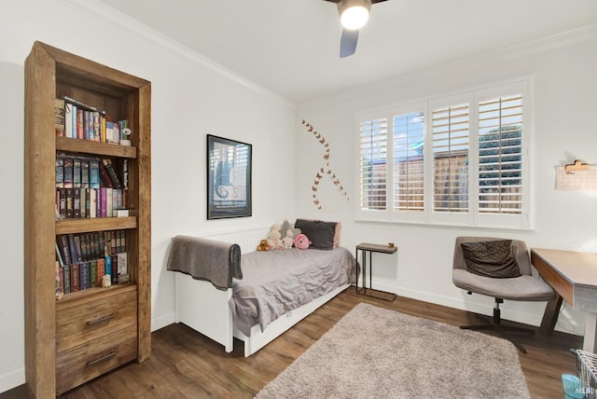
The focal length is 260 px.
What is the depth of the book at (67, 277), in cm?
170.2
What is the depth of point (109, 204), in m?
1.908
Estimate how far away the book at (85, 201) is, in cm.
178.4
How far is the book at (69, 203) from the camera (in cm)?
173.1
